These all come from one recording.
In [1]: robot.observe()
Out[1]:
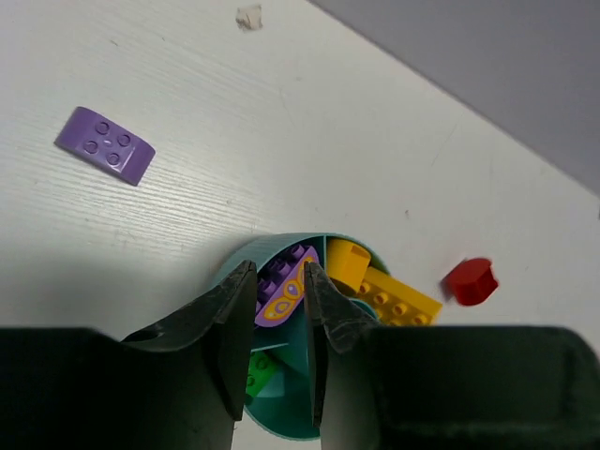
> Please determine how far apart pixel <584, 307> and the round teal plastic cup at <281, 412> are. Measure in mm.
639 mm
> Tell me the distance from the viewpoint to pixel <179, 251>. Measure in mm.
309 mm
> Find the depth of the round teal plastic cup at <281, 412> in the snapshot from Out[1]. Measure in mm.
272 mm
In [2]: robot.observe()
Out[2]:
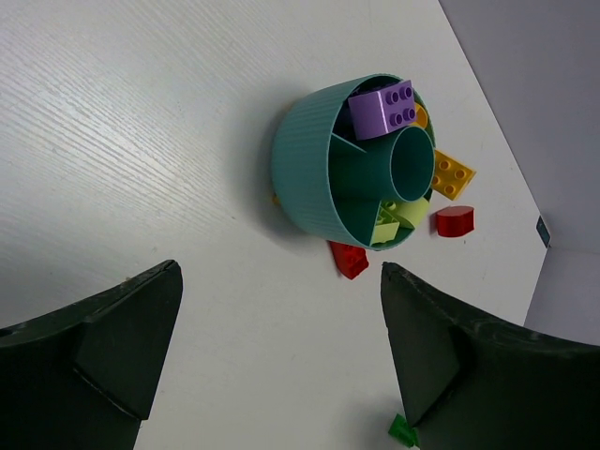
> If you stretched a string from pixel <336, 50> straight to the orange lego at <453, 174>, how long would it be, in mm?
182 mm
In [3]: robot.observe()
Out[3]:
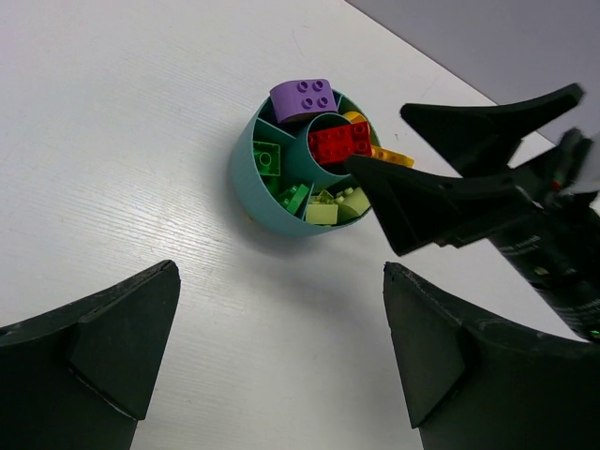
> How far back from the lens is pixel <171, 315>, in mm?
142 mm
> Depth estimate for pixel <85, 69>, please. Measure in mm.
369 mm
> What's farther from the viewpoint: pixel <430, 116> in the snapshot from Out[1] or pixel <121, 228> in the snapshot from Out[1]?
pixel <430, 116> in the snapshot from Out[1]
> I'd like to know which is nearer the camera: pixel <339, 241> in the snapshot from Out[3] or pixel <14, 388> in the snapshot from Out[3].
pixel <14, 388> in the snapshot from Out[3]
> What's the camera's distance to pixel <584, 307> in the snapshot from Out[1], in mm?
641 mm
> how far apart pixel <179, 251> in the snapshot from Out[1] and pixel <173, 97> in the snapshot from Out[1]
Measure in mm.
129 mm
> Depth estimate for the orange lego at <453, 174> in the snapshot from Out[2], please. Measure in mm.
332 mm
